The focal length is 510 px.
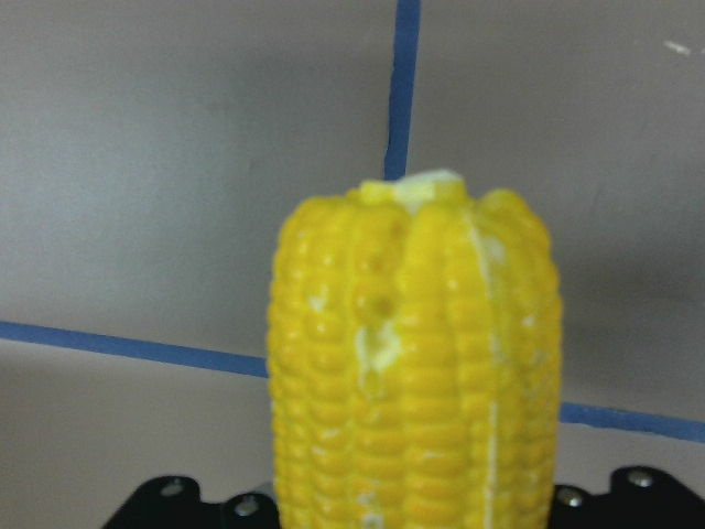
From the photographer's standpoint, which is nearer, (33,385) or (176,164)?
(176,164)

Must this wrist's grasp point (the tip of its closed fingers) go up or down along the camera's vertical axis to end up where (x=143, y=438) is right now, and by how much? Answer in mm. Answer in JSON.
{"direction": "down", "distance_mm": 32}

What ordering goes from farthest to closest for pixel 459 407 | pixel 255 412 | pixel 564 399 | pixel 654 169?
pixel 255 412, pixel 564 399, pixel 654 169, pixel 459 407

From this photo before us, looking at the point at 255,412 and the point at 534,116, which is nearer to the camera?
the point at 534,116

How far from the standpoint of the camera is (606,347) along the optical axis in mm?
225

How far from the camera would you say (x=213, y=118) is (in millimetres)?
231

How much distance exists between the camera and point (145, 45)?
0.229 meters

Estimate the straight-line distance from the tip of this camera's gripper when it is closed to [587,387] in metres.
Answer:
0.115

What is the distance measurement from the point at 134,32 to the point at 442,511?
0.763 feet

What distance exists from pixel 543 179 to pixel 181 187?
0.163 m

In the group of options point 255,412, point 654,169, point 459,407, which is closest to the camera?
point 459,407

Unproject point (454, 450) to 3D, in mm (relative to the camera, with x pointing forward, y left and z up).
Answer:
(89, -17, -32)

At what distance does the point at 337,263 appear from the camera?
91 mm

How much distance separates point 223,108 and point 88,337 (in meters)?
0.136

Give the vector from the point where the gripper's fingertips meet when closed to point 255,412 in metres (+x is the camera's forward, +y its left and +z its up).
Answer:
(0.095, 0.063, -0.016)

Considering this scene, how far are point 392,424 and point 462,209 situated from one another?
0.041 meters

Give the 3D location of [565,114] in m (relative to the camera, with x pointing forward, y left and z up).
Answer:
(0.210, -0.087, 0.063)

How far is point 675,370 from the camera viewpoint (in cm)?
22.3

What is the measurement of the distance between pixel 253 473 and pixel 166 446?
0.048m

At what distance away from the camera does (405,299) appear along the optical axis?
8.8 cm

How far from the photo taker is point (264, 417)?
0.255m

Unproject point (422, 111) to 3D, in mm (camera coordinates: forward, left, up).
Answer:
(218, -29, 66)

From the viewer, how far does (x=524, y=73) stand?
21.0 centimetres

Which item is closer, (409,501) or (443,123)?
(409,501)

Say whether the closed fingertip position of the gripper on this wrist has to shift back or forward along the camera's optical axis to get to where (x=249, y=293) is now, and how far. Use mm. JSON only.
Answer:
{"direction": "forward", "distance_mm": 85}

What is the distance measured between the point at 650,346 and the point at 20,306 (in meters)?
0.305

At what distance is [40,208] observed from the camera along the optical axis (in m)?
0.252
